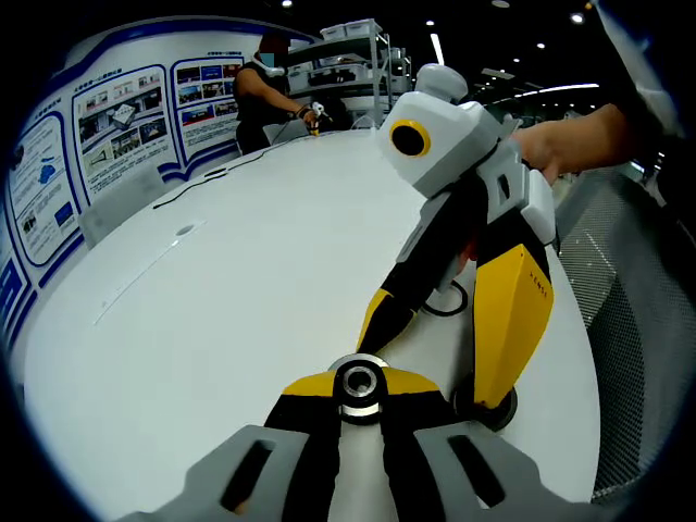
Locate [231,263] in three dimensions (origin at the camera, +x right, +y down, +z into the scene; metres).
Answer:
(-0.148, -0.004, 0.250)

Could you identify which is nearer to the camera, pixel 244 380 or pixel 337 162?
pixel 244 380

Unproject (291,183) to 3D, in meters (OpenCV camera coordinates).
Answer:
(-0.138, -0.185, 0.474)

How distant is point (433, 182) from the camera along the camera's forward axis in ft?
0.488

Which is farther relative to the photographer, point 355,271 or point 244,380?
point 355,271

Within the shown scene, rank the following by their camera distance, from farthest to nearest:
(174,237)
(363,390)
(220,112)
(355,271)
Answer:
(220,112) > (174,237) > (355,271) > (363,390)

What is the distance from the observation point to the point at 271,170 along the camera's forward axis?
2.023 ft

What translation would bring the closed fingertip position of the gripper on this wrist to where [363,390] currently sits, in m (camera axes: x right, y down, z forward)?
(0.002, 0.013, 0.004)

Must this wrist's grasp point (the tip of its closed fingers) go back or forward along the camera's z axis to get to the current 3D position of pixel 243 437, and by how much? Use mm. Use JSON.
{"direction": "back", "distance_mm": 64}

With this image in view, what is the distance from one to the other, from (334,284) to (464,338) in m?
0.123

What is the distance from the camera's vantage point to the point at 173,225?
38.1 centimetres

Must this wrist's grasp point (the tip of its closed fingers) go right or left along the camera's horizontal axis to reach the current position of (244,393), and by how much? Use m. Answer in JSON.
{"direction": "left", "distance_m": 0.080}

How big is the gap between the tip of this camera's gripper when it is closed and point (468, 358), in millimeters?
82

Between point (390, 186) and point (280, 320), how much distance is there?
0.330 metres

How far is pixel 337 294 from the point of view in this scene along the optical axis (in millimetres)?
202

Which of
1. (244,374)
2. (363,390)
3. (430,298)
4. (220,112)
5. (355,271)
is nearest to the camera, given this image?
(363,390)

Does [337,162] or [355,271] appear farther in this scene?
[337,162]

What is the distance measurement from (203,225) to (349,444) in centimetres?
40.8

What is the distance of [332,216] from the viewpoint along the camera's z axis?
1.053 ft

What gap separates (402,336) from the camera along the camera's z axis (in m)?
0.163

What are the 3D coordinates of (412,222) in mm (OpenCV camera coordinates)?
(78, -59, 296)

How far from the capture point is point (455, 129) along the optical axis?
0.105 metres

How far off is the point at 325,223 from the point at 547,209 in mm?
269

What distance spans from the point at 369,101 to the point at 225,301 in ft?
10.530

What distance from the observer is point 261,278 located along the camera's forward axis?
0.224 metres

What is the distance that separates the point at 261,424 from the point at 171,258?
0.987ft

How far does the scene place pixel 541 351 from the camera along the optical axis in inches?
5.13
